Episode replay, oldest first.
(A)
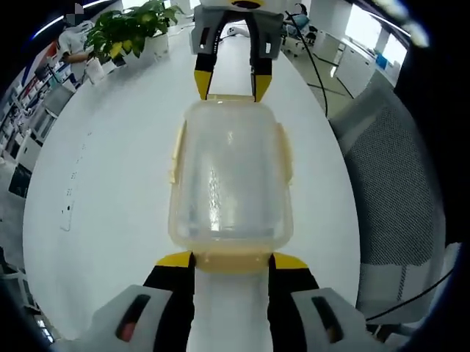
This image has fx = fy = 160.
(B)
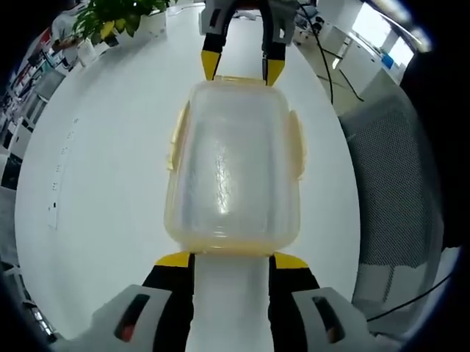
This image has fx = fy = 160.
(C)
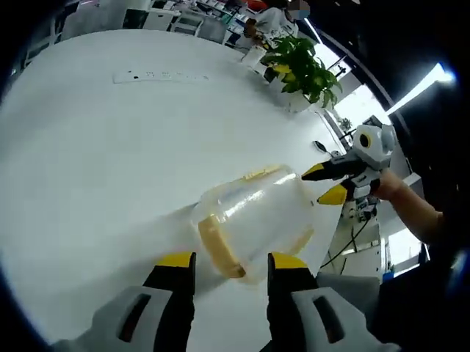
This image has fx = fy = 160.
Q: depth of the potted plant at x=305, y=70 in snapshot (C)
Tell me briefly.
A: About 434 mm.
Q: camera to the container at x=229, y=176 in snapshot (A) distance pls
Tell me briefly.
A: Estimated at 178 mm.
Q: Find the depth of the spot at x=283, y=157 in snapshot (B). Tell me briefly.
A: 204 mm, roughly.
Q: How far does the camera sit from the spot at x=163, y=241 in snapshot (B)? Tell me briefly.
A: Approximately 167 mm.
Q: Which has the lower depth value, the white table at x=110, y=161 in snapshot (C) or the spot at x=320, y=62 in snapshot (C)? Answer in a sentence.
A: That's the white table at x=110, y=161 in snapshot (C).
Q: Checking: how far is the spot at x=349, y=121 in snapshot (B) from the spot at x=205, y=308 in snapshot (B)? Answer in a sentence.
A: I'd say 407 mm.
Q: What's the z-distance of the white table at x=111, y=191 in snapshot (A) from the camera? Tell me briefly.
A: Approximately 214 mm.
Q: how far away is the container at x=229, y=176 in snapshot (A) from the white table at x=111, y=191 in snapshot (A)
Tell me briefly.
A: Estimated: 217 mm.
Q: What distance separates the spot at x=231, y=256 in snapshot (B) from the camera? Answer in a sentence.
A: I'd say 168 mm.
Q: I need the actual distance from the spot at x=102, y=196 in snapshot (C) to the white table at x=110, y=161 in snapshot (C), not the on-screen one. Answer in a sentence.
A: They're about 49 mm apart.
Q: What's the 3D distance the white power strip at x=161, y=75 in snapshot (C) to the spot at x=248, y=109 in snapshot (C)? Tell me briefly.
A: Approximately 257 mm.
